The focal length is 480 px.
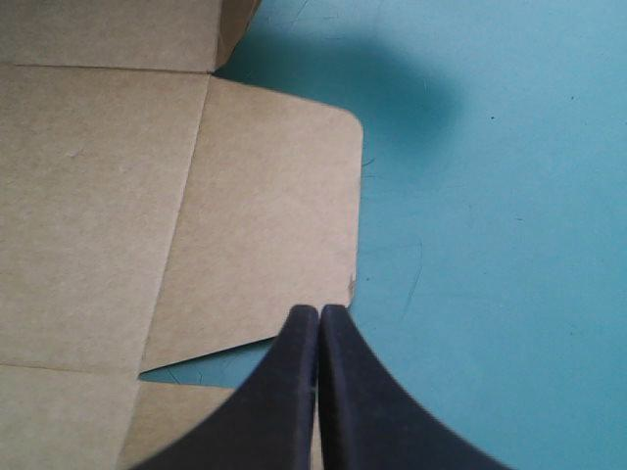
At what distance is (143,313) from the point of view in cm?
23.2

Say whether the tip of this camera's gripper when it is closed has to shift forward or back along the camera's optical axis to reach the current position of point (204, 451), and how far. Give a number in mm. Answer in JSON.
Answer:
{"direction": "back", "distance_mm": 61}

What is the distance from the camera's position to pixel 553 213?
0.871ft

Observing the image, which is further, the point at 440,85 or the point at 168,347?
the point at 440,85

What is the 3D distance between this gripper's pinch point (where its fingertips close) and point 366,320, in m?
0.117

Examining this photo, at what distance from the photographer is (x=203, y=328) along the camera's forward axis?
0.754 feet

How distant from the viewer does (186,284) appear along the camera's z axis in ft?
0.785

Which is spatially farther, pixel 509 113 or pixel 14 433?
pixel 509 113

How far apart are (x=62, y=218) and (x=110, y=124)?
0.063 m

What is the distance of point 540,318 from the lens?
23.7cm

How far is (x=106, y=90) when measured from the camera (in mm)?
295

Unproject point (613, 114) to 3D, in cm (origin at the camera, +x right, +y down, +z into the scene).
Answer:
(18.5, -6.0, 30.0)

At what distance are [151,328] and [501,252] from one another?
17.9 cm

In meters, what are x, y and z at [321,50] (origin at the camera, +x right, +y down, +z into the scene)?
(0.006, -0.108, 0.324)

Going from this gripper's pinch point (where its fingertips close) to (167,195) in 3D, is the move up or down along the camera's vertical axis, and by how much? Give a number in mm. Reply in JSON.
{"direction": "up", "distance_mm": 41}

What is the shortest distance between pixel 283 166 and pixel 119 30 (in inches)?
6.00

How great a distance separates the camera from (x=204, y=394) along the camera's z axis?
21.7 cm

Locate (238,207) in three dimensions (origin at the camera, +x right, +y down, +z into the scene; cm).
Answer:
(-4.0, -0.3, 26.1)

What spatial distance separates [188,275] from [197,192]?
48 mm

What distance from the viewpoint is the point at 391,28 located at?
0.334 meters

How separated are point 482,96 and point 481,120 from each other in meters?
0.020

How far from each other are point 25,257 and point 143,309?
0.068 meters

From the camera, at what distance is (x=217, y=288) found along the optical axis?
23.9 cm

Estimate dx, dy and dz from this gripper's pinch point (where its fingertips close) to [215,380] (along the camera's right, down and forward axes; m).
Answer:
(-0.046, 0.044, 0.098)

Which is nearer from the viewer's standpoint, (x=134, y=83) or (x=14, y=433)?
(x=14, y=433)
